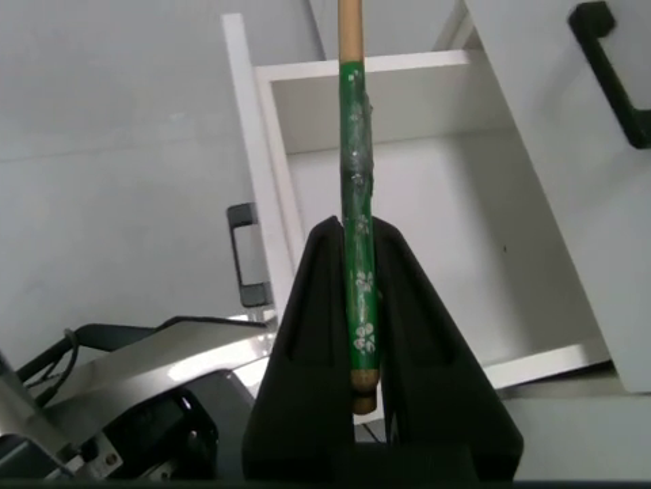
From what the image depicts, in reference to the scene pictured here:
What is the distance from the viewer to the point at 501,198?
1.690ft

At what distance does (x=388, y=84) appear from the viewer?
46.0cm

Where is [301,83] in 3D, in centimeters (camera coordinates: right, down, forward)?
(-2.3, -15.6, 42.6)

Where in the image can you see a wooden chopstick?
[354, 258]

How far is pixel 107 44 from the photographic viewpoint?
3.125 ft

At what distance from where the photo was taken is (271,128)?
0.332 metres

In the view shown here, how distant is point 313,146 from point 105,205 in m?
0.548

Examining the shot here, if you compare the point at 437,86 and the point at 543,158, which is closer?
the point at 543,158

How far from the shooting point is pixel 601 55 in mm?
268

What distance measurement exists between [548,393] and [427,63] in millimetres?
345

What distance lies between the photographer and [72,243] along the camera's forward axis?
0.848m

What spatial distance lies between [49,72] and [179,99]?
0.993 ft

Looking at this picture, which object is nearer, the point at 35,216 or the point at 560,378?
the point at 560,378

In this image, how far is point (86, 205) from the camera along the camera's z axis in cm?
86.6

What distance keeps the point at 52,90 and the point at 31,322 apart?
0.492 metres

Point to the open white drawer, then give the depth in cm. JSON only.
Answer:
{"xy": [254, 148], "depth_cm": 31.6}

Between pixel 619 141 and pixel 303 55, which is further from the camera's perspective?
pixel 303 55

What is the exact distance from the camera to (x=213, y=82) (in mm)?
926

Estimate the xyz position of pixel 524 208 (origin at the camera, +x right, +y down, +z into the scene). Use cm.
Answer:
(23.3, -4.2, 51.3)
